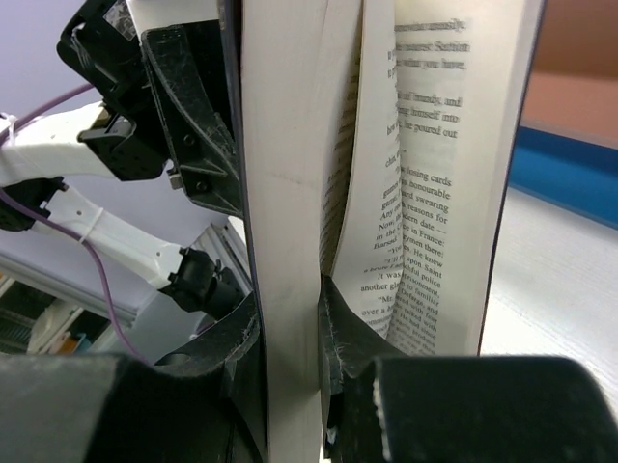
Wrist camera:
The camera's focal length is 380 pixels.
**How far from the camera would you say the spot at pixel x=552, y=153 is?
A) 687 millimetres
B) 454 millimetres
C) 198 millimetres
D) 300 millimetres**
B

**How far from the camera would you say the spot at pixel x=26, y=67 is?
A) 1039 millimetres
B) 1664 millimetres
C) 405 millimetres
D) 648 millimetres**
D

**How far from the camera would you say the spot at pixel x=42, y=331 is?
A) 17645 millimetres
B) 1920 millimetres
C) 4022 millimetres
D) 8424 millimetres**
B

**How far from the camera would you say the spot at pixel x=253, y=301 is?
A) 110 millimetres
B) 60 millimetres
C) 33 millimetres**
A

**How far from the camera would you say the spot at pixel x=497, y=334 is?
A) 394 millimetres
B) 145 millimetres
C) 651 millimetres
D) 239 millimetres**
A

